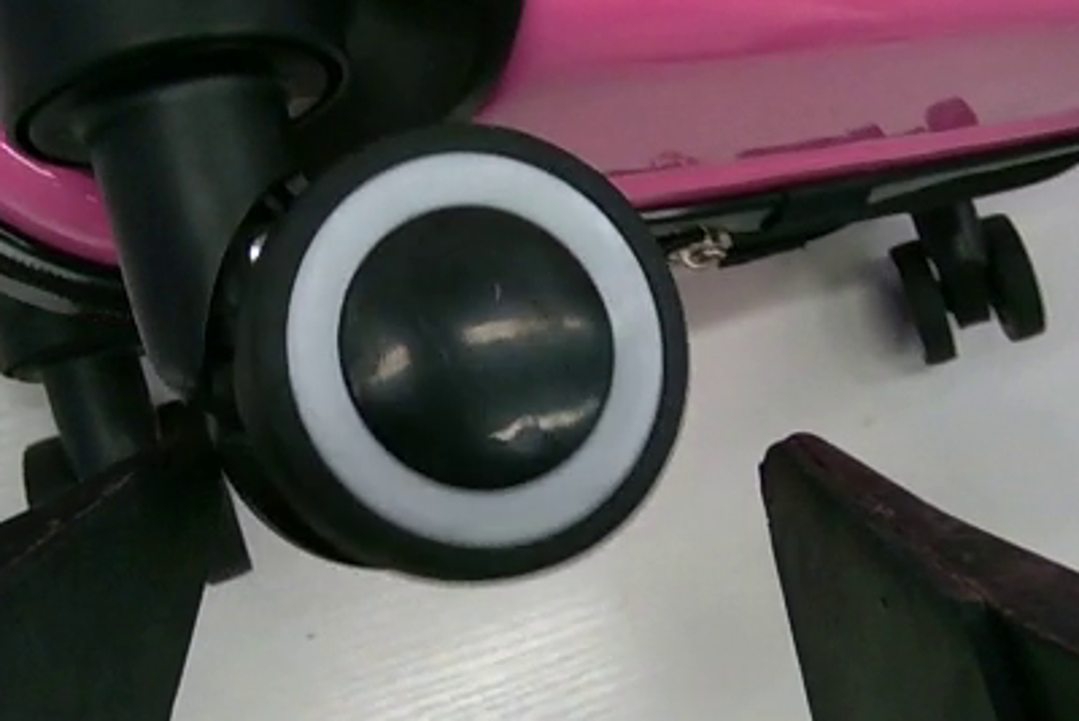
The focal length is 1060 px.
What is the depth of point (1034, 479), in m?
0.492
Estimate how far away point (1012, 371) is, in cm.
49.9
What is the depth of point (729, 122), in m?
0.203
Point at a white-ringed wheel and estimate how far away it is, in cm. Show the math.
Position in the image: (473, 349)
Edge pixels: (459, 125), (459, 579)
Size in pixels = 579 - 125 = 454 px
True size ≈ 4.9 cm
Distance = focal length * true size / size in pixels = 1060 * 4.9 / 454 = 11.4 cm
